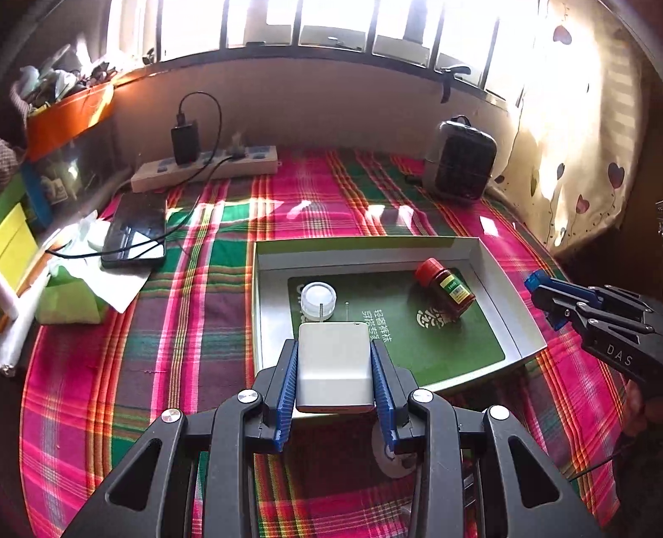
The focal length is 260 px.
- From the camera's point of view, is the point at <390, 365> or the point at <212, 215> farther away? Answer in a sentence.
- Between the point at <212, 215> and the point at <390, 365>, the object deeper in the scene is the point at <212, 215>.
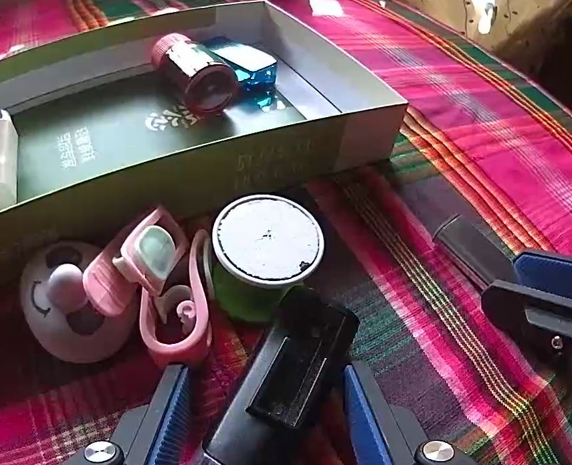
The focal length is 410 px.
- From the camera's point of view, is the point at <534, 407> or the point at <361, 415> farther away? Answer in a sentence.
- Between the point at <361, 415> and the point at <534, 407>, the object deeper in the scene is the point at <534, 407>.
